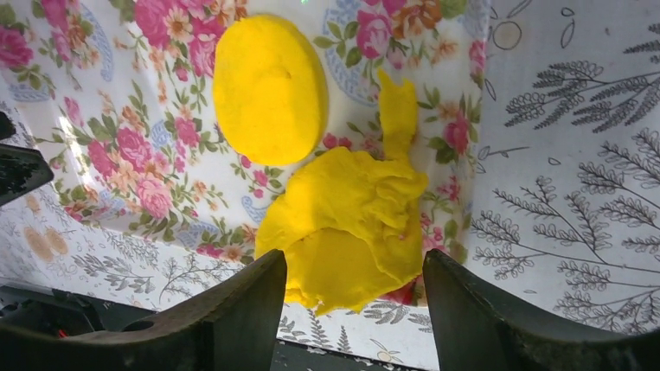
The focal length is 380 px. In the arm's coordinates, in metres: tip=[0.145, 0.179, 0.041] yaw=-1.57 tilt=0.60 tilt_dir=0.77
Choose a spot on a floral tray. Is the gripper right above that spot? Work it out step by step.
Floral tray: pixel (106, 62)
Spot straight below the gripper: (364, 245)
Gap right in the image ~ -0.172 m
Gap up in the image ~ 0.067 m
Image right, in the arm's axes = (cos(yaw), sin(yaw)) = (cos(-1.57), sin(-1.57)) = (0.001, -1.000)
Image up, in the arm's axes = (-sin(yaw), cos(yaw)) = (1.000, 0.001)
Move = gap right * image right + gap up * image up = -0.172 * (0.001, -1.000) + 0.067 * (1.000, 0.001) = (0.067, 0.172) m
Goal = tip + move = (0.145, 0.179) + (0.067, 0.172) = (0.212, 0.351) m
Distance to move = sqrt(0.067**2 + 0.172**2) = 0.185 m
Lined up (within 0.02 m)? 0.185 >= 0.02, so no
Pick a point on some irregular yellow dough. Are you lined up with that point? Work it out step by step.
Irregular yellow dough: pixel (270, 86)
Spot straight below the gripper: (364, 245)
Gap right in the image ~ -0.050 m
Gap up in the image ~ 0.060 m
Image right, in the arm's axes = (cos(yaw), sin(yaw)) = (cos(-1.57), sin(-1.57)) = (0.001, -1.000)
Image up, in the arm's axes = (-sin(yaw), cos(yaw)) = (1.000, 0.001)
Move = gap right * image right + gap up * image up = -0.050 * (0.001, -1.000) + 0.060 * (1.000, 0.001) = (0.060, 0.050) m
Goal = tip + move = (0.145, 0.179) + (0.060, 0.050) = (0.205, 0.229) m
Distance to move = sqrt(0.060**2 + 0.050**2) = 0.078 m
Lined up (within 0.02 m)? 0.078 >= 0.02, so no
